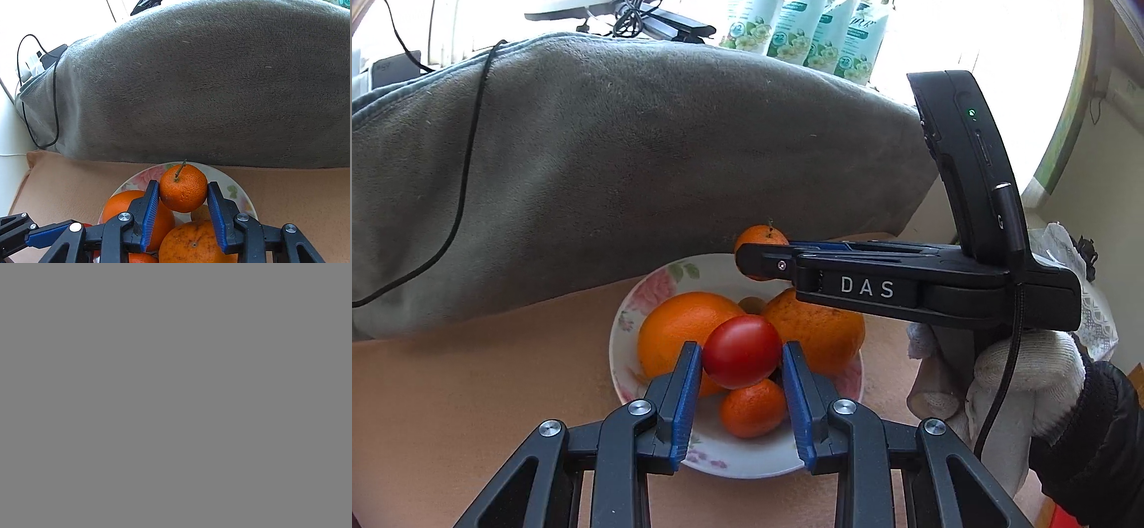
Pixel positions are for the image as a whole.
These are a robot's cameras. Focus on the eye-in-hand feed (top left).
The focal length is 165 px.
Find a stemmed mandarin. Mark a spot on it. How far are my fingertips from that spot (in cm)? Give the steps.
Where the fingertips would meet: pixel (182, 189), depth ≈ 12.9 cm
Stemmed mandarin: pixel (184, 189), depth ≈ 10.5 cm
Ahead = object depth − fingertip depth = 10.5 − 12.9 = -2.4 cm
Right of the fingertips ≈ 0.1 cm
Down from the fingertips ≈ -0.7 cm
Total distance = √(ahead² + right² + down²) = √((-2.4)² + 0.1² + (-0.7)²) = 2.5 cm
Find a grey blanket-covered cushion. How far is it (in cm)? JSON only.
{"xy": [221, 81], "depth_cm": 10.8}
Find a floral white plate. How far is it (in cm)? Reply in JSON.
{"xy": [236, 186], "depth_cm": 15.5}
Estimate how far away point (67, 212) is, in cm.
22.4
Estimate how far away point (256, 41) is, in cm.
7.8
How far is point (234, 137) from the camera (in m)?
0.147
